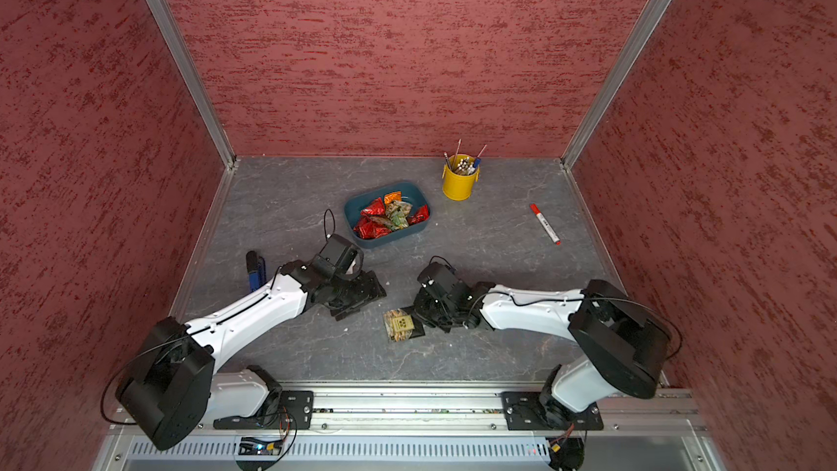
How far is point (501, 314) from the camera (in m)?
0.60
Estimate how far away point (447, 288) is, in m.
0.70
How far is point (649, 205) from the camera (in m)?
0.90
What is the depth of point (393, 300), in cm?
91.6
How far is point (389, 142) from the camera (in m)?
1.22
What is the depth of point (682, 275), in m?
0.80
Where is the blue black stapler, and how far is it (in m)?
(256, 264), 0.946 m
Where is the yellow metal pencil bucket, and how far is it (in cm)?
(459, 173), 103.7 cm
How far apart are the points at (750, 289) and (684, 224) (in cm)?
17.8
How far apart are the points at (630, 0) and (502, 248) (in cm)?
69.9
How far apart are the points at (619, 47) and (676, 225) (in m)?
0.49
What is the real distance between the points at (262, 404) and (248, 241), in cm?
48.8
